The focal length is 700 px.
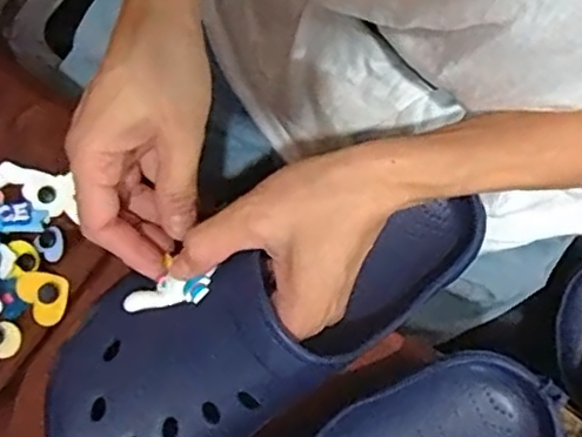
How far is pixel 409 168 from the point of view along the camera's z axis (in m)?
0.317

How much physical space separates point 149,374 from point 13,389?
112 millimetres

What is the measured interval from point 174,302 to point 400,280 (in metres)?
0.133

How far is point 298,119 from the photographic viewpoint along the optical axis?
47.6cm

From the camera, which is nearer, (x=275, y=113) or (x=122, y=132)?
(x=122, y=132)

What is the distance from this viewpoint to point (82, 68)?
1.853 feet

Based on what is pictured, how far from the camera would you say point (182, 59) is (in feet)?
1.044

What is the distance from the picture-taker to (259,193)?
32.1cm

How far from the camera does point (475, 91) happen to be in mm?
313

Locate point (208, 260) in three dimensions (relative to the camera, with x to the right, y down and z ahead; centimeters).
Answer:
(-3.9, 2.0, 32.6)

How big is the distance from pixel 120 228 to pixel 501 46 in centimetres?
19.4

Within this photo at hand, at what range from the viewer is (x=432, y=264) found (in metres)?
0.401

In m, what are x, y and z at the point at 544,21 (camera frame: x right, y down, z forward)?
(0.086, -0.067, 0.242)

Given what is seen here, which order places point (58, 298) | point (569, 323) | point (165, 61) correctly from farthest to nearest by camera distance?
point (569, 323) → point (58, 298) → point (165, 61)

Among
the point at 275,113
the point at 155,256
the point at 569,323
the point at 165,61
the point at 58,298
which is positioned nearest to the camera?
the point at 165,61

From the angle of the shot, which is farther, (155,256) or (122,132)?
(155,256)

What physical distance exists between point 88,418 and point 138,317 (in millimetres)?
55

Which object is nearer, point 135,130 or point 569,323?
point 135,130

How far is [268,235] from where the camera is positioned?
31.5 cm

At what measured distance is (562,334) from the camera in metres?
0.599

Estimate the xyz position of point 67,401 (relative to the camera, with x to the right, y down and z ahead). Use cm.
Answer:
(-11.2, 9.2, 34.3)

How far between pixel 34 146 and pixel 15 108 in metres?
0.029

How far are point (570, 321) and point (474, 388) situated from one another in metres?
0.270
